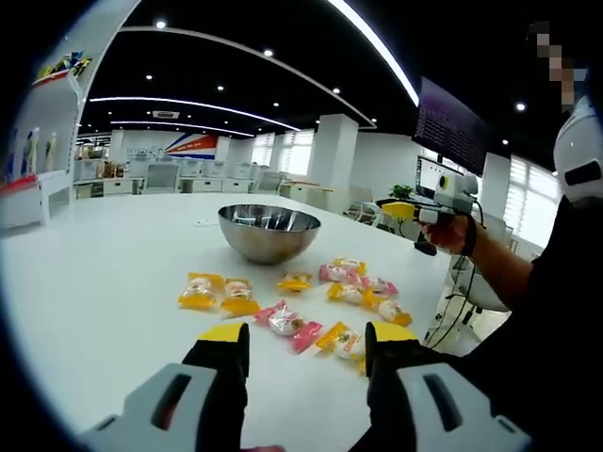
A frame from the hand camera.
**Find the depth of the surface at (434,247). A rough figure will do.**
645 mm.

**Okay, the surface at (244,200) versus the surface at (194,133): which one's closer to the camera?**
The surface at (244,200).

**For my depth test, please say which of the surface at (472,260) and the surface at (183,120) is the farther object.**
The surface at (183,120).

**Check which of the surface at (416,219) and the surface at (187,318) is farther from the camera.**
The surface at (416,219).

